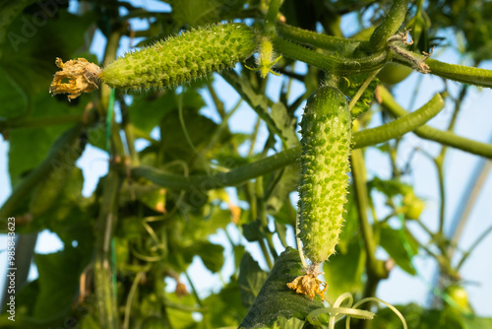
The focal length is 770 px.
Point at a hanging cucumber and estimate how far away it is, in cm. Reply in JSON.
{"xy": [323, 181], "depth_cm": 35.4}
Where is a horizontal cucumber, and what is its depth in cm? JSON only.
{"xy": [161, 62], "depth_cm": 35.6}
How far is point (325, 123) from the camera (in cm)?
35.8
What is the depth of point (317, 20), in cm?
52.2
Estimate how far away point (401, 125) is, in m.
0.433
